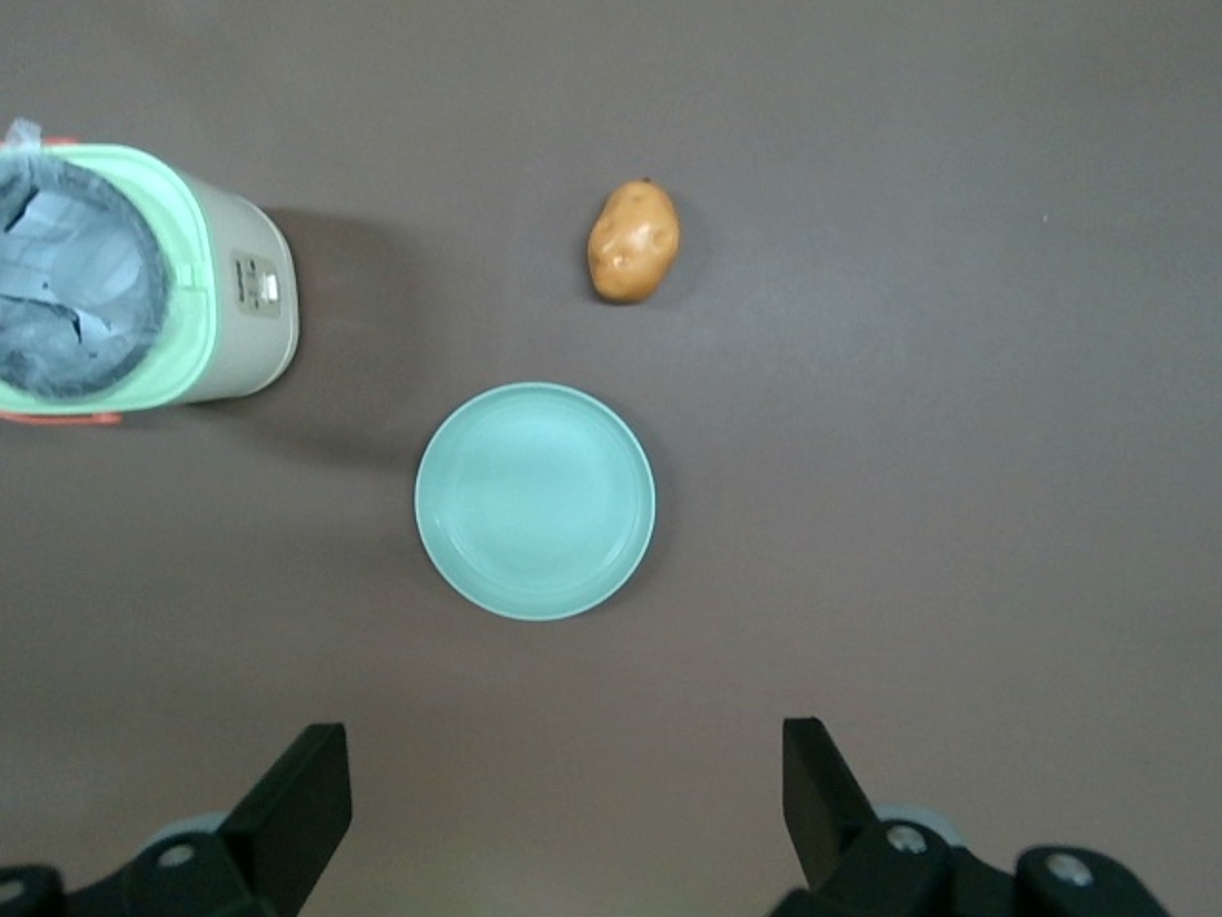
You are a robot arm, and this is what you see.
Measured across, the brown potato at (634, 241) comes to 64 millimeters.
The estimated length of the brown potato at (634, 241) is 91 millimeters.
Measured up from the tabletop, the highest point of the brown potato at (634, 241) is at 57 millimeters.
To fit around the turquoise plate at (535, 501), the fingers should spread 197 millimeters.
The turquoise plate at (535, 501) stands 18 millimeters high.
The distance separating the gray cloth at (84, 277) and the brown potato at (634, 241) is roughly 364 millimeters.
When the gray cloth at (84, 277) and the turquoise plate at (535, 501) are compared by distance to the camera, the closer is the gray cloth.
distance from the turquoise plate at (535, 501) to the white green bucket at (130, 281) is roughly 324 millimeters
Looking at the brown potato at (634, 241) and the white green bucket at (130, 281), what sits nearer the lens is the white green bucket.
